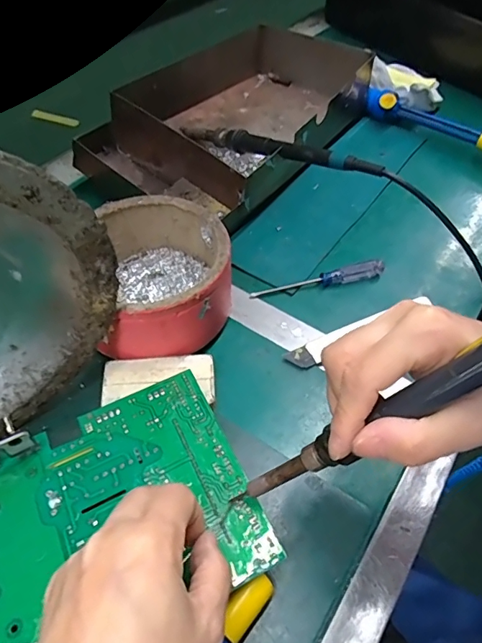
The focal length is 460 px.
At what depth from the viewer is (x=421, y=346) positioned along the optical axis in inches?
7.09

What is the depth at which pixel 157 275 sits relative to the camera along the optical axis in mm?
375

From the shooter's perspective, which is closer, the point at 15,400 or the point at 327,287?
the point at 15,400

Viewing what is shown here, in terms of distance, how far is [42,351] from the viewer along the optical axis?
29.8cm

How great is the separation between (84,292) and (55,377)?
0.233 feet

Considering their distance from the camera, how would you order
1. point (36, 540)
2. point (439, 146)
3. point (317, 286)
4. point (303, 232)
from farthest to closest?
point (439, 146) > point (303, 232) > point (317, 286) > point (36, 540)

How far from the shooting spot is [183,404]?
0.29 metres

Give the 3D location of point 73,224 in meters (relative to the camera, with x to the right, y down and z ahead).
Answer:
(-0.081, -0.046, 0.222)

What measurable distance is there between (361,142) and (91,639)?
0.54 meters

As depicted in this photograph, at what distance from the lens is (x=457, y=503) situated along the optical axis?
102.3cm

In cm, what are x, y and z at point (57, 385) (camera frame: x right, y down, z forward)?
(-12.2, 4.3, 30.6)

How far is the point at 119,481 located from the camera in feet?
0.85

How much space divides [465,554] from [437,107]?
0.92 m

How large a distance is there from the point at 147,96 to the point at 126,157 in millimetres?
69

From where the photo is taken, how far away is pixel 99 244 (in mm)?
241

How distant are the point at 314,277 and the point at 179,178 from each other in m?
0.16

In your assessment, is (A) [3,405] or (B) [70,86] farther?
(B) [70,86]

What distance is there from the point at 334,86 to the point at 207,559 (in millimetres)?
553

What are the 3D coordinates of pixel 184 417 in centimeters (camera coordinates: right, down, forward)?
(-3.4, 5.9, 28.2)

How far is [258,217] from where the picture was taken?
1.464 ft

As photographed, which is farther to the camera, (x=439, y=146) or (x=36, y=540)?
(x=439, y=146)

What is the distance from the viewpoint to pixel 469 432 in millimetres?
178

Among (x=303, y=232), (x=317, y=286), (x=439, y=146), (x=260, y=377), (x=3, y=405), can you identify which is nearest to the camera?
(x=3, y=405)
